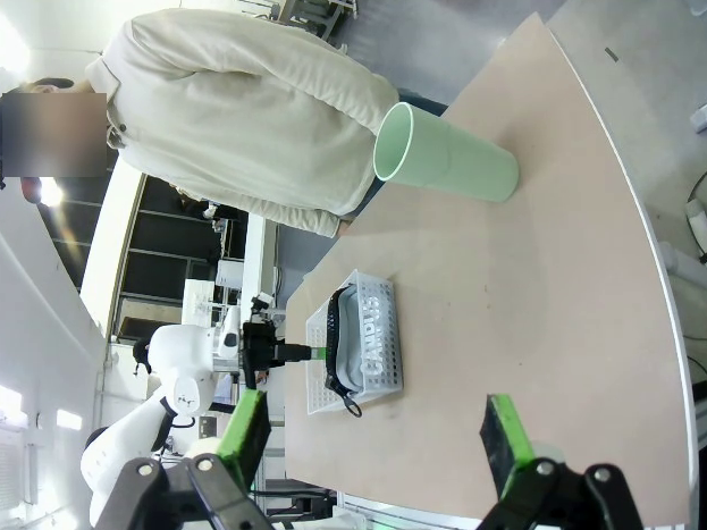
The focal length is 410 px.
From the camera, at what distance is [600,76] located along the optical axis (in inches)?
40.95

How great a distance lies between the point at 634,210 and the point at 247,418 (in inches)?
13.09

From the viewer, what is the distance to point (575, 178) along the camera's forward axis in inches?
13.95

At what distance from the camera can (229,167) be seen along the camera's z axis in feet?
2.53

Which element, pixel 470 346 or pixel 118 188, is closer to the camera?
pixel 470 346

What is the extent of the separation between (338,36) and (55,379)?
471.1cm

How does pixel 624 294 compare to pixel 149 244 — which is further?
pixel 149 244

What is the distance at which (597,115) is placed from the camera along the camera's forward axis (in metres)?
0.33

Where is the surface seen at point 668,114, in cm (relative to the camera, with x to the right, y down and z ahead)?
(84.7, -41.2, 82.4)

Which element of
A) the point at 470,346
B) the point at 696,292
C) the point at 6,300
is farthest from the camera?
the point at 6,300

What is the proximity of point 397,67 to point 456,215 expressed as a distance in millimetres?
2241

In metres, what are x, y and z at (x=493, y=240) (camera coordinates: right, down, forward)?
(0.161, -0.029, 0.460)

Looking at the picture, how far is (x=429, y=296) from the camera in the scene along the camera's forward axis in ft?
1.85

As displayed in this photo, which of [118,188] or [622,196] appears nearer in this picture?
[622,196]

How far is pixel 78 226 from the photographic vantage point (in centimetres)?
412.0

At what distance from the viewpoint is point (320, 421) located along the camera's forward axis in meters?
0.88

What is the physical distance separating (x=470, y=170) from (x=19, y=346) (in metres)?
4.26

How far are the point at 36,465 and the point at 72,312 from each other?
183.0cm

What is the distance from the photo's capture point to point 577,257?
0.34 meters

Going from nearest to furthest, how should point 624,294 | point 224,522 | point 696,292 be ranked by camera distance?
point 224,522
point 624,294
point 696,292

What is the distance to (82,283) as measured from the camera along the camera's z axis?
4.19 m

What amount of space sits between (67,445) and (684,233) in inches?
214.61

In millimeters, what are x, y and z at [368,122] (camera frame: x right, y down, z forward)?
(26, -248, 690)
